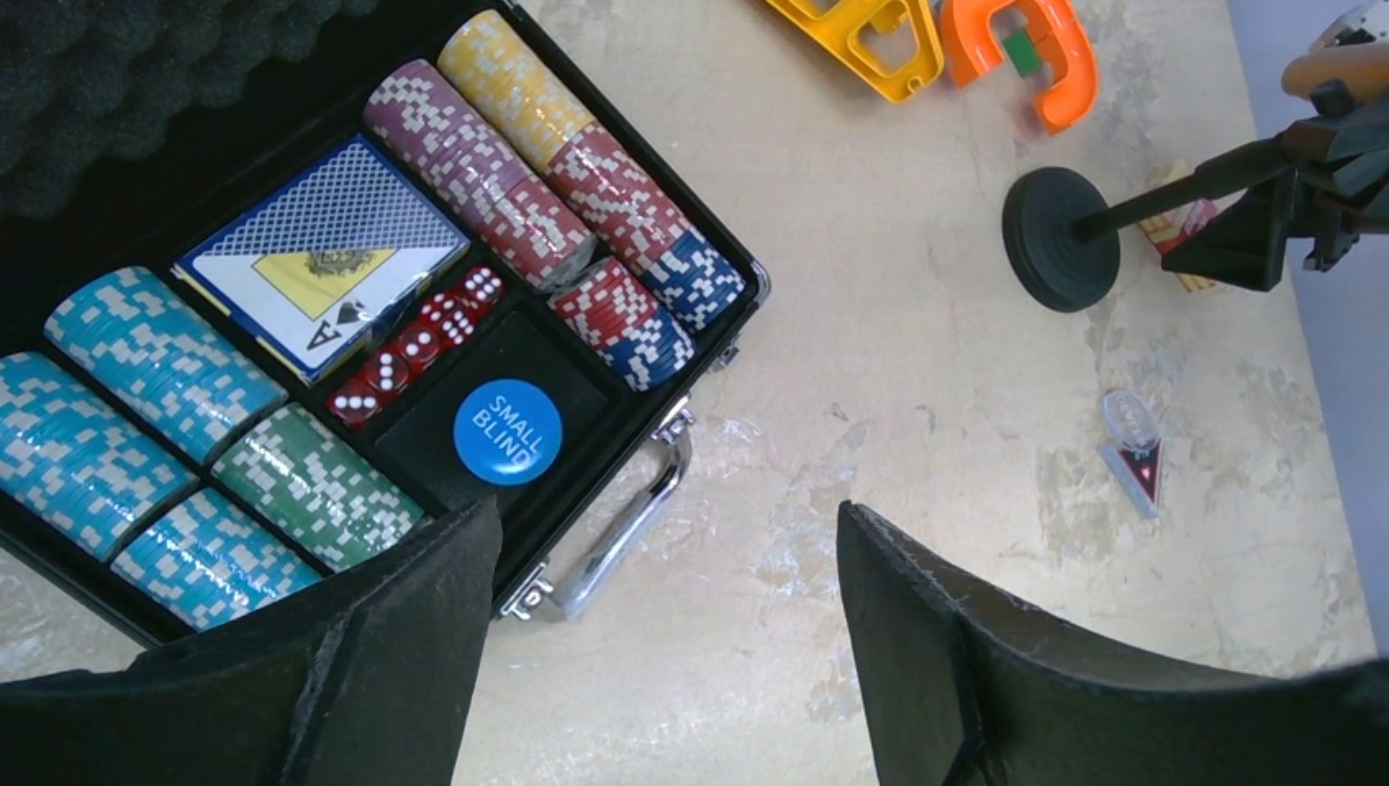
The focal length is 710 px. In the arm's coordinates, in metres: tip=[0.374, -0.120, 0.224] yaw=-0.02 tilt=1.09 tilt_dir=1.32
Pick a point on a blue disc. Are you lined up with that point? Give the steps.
Blue disc: at (508, 429)
Going straight down, the gripper lands at: (524, 526)
Offset right in the picture ≈ -0.006 m
Offset up in the picture ≈ 0.045 m
Picture right, in the arm's axes = (cos(yaw), sin(yaw)) = (cos(-0.02), sin(-0.02)) = (1.000, -0.020)
Picture up, in the arm's axes = (-sin(yaw), cos(yaw)) = (0.020, 1.000)
Move = offset right * picture right + offset up * picture up = -0.006 * (1.000, -0.020) + 0.045 * (0.020, 1.000) = (-0.005, 0.045) m
Target = tip + move = (0.374, -0.120) + (-0.005, 0.045) = (0.369, -0.075) m
Distance to move = sqrt((-0.005)^2 + 0.045^2) = 0.045 m
Lined up (within 0.02 m)? 0.045 >= 0.02, so no
